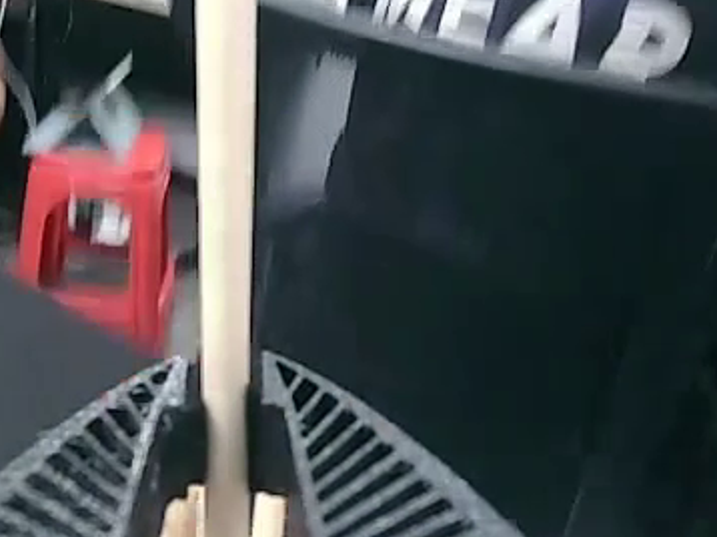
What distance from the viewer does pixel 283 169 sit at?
663 millimetres

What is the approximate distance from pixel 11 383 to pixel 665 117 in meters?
0.376

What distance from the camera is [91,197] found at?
1.424 meters

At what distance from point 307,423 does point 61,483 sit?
3.1cm

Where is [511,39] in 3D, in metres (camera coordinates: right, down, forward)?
(0.098, -0.148, 0.589)

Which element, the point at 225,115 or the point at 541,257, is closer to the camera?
the point at 225,115

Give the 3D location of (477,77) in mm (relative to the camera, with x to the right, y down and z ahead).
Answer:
(70, -113, 540)

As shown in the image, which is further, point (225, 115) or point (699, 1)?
point (699, 1)

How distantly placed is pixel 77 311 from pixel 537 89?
0.299 meters

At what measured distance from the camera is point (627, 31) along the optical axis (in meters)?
0.562

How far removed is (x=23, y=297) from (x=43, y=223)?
0.947 metres

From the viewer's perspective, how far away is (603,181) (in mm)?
544

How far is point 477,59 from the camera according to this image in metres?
0.535

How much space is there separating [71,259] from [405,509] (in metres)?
1.618

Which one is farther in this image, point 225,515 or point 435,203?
point 435,203

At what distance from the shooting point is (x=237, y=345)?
12.9 centimetres

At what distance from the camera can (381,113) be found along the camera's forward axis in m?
0.588

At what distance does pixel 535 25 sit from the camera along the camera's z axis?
22.93 inches

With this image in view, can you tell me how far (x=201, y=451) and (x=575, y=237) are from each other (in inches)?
18.61

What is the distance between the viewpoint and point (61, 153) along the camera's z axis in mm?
1435

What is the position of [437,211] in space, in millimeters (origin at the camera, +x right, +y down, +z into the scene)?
(52, -38, 608)
